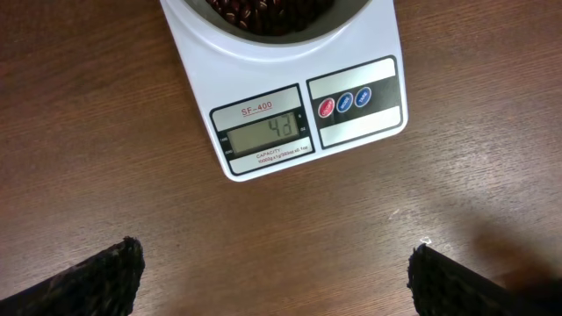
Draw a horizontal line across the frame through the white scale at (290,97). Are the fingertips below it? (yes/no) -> yes
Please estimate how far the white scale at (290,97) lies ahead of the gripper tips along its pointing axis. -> 5.4 in
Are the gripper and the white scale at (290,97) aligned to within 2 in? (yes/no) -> yes
